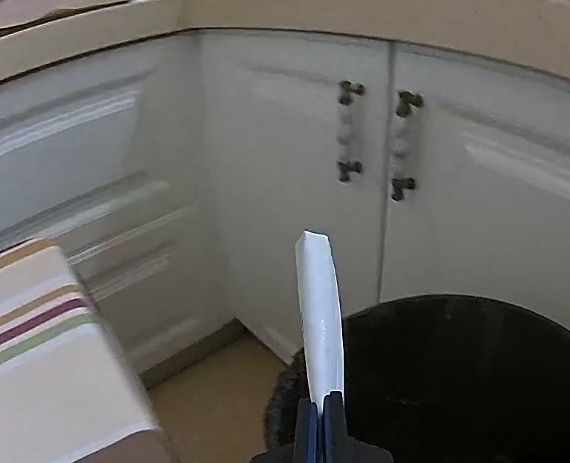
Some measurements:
| distance the white wrapper at column 320, row 313 to the spot at column 292, row 34 | 481 mm. |
| distance the spot at column 476, row 315 to the striped worktop at column 1, row 395 | 353 mm. |
| distance the spot at column 459, row 385 to the spot at column 555, row 175 | 205 mm. |
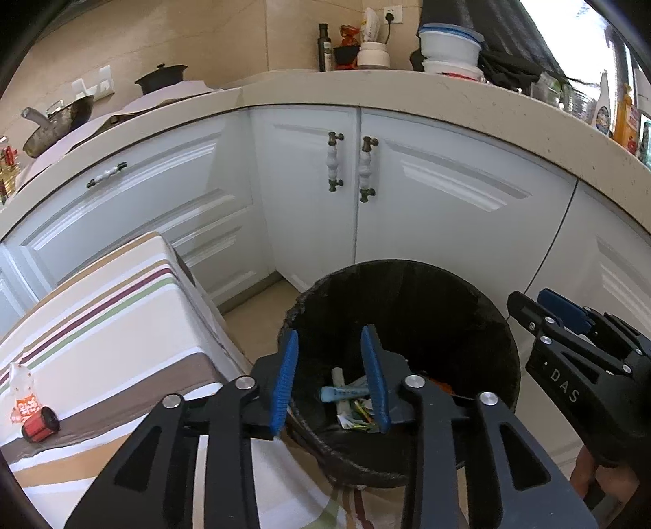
| distance the black trash bin at column 483, row 309 to the countertop at column 447, row 94 | 274 mm. |
| distance the blue tube at column 345, row 393 to the spot at column 471, row 223 | 312 mm. |
| distance the spot at column 483, row 382 to the spot at column 455, row 147 | 312 mm. |
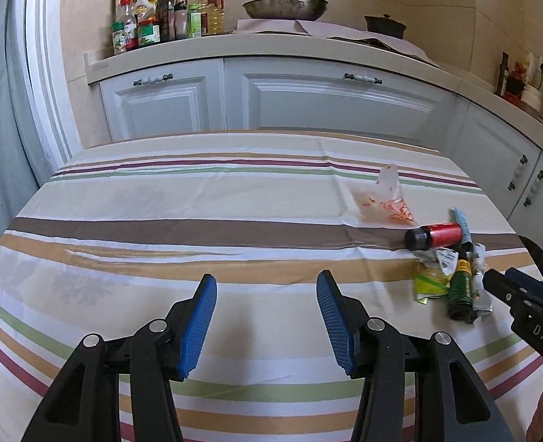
| distance the spot at column 79, row 196 to the spot at column 468, row 165 | 1032 mm. |
| distance the spot at column 88, row 160 to the spot at column 109, row 210 | 204 mm. |
| distance the spot at column 220, row 46 to the spot at column 346, row 320 | 651 mm. |
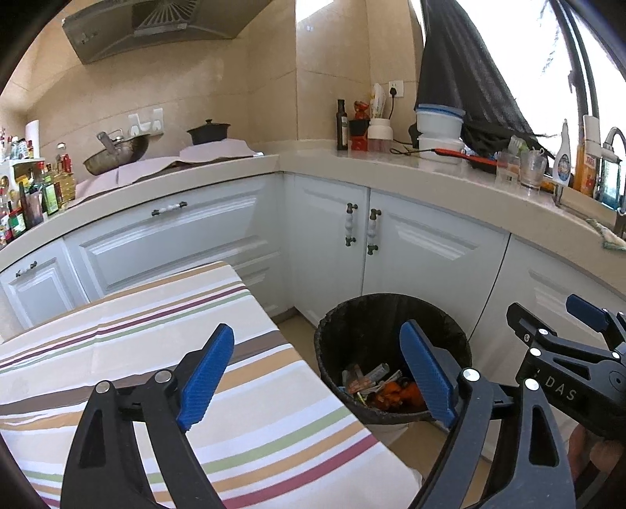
| distance the striped tablecloth at column 128, row 352 to the spot at column 466, row 385 | 381 mm. |
| distance the spot at column 236, row 351 to the spot at column 378, row 397 | 307 mm. |
| distance the spot at column 454, row 390 to the spot at column 428, row 333 | 432 mm. |
